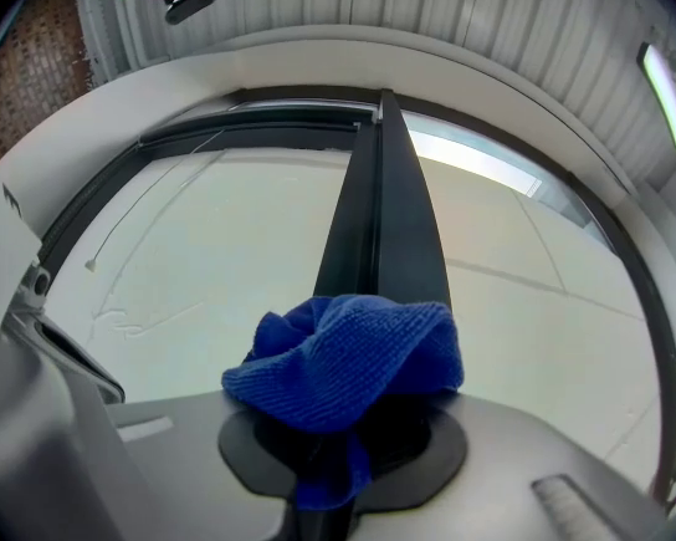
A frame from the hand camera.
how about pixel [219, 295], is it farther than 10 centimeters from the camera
Yes.

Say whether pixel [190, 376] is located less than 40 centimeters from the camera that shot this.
Yes.

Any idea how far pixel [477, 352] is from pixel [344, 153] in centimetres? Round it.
52 centimeters.

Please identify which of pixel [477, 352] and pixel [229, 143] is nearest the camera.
Pixel [477, 352].

